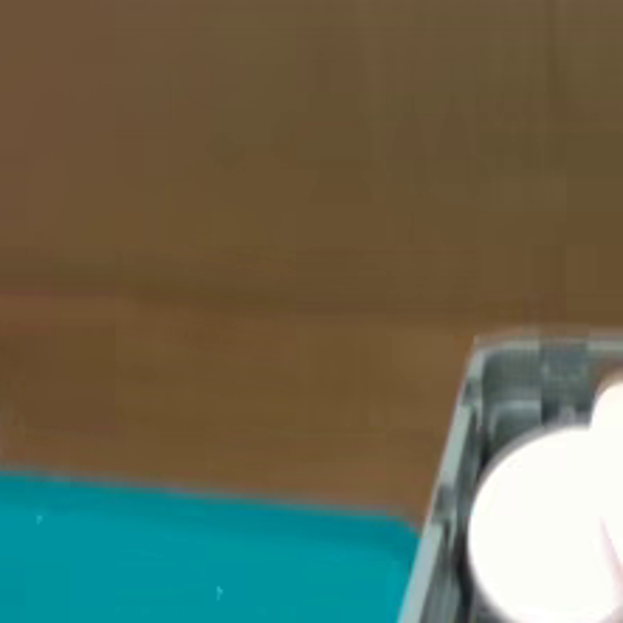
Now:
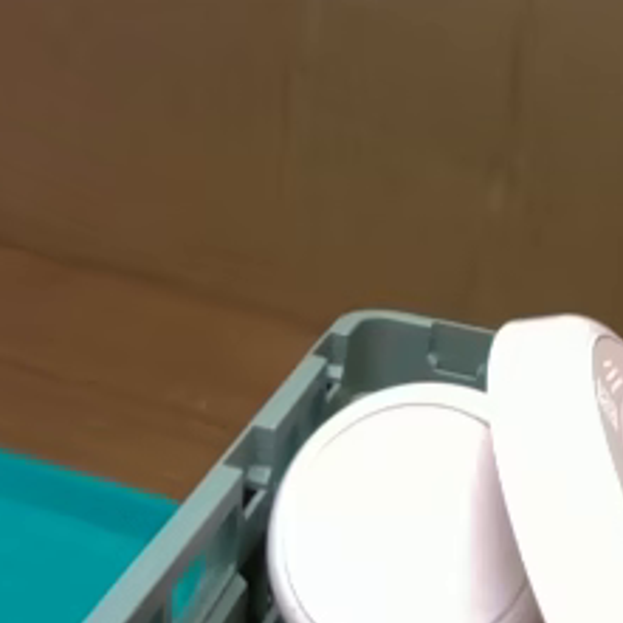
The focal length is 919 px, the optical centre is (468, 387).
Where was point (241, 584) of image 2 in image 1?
[457, 587]
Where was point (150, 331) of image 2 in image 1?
[313, 356]
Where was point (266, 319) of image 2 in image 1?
[397, 320]
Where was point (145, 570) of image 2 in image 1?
[410, 613]
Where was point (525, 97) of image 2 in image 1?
[571, 101]
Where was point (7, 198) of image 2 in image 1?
[166, 263]
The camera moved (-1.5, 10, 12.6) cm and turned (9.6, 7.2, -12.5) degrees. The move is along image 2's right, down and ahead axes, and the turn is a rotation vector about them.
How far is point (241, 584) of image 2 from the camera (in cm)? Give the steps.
Match in image 1: (457, 587)
Lens distortion: small
Without the rotation = (457, 587) rotated by (-9.6, -7.2, 12.5) degrees = (274, 738)
Disparity in y = 738 - 584 = 154 px
Pixels from centre = 738 - 387 = 351 px
Depth = (focal length × move down - pixels from centre × move ahead) / disparity = (919 × 10 - 351 × 12.6) / 154 = (9190 - 4422.6) / 154 = 4767.4 / 154 = 31.0 cm
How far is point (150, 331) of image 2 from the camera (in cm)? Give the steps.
Match in image 1: (313, 356)
Lens distortion: small
Without the rotation = (313, 356) rotated by (-9.6, -7.2, 12.5) degrees = (184, 464)
Disparity in y = 464 - 331 = 133 px
Pixels from centre = 464 - 387 = 77 px
Depth = (focal length × move down - pixels from centre × move ahead) / disparity = (919 × 10 - 77 × 12.6) / 133 = (9190 - 970.2) / 133 = 8219.8 / 133 = 61.8 cm
